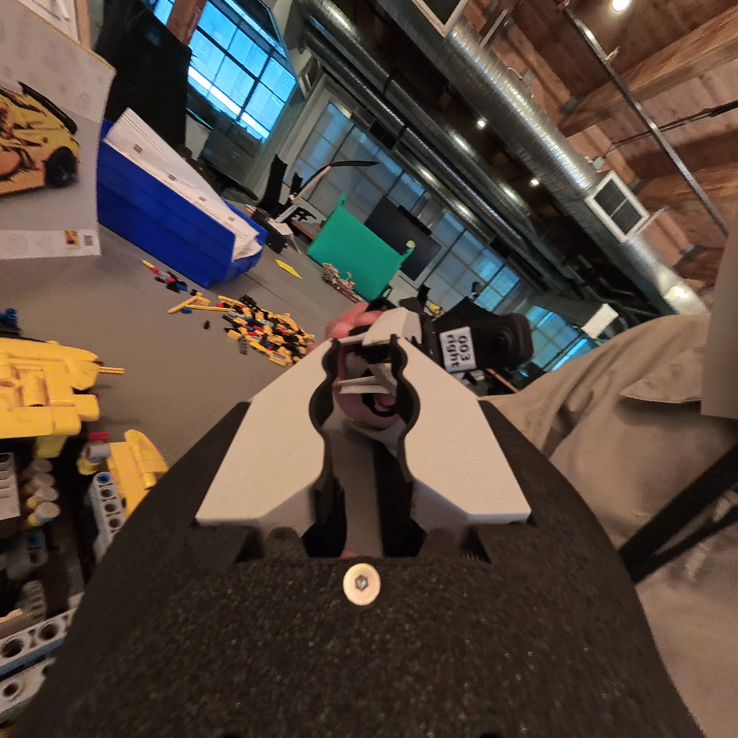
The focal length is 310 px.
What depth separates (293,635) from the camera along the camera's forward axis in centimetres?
4.4

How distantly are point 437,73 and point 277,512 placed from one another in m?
5.633

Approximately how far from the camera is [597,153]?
3508mm

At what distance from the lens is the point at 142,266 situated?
1.384 feet

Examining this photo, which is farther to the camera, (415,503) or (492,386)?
(492,386)

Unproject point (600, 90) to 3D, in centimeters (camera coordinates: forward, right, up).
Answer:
(299.0, 223.3, 268.9)

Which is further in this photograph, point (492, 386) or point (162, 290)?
point (492, 386)

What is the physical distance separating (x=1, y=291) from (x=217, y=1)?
7333 mm

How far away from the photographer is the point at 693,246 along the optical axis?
3.697m

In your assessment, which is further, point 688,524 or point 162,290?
point 162,290

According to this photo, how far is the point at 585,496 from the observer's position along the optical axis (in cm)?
30.4

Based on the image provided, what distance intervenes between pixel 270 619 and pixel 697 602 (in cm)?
31.7

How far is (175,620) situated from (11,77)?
0.404 metres

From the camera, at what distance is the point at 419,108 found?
440.0 centimetres

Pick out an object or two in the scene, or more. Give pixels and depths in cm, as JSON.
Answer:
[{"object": "table", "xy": [167, 371], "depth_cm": 29.9}, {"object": "white tag", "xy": [457, 349], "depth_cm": 29.2}, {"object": "yellow car", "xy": [40, 391], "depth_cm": 13.9}]

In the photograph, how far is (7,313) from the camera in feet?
0.701

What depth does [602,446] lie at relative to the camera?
0.323 meters

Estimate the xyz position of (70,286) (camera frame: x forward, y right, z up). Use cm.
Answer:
(30.5, -29.4, 8.2)
